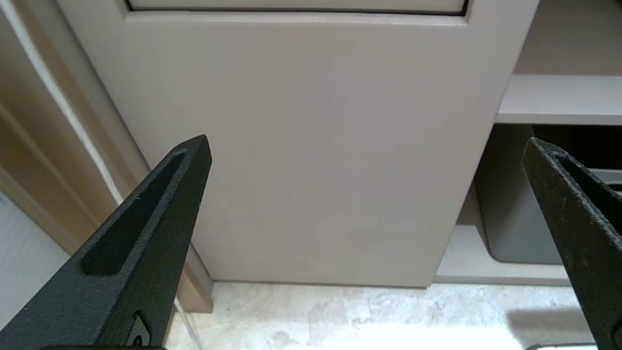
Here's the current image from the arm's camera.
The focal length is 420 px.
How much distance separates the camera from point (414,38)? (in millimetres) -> 357 mm.
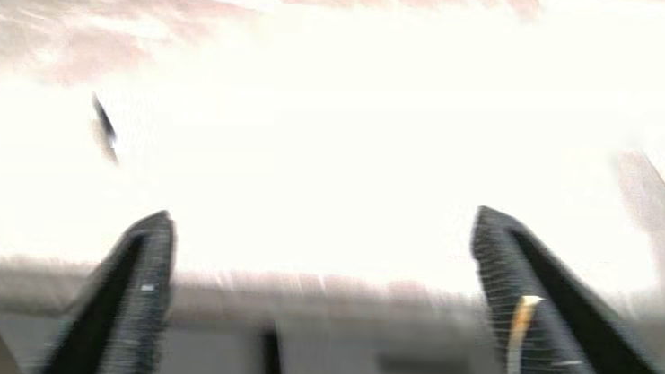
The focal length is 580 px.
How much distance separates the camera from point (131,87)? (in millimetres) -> 507 mm.
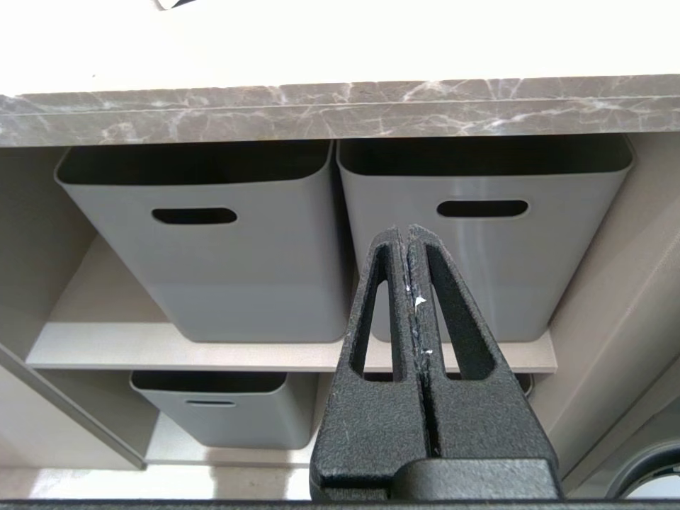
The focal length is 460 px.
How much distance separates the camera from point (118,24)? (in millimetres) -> 326 mm.
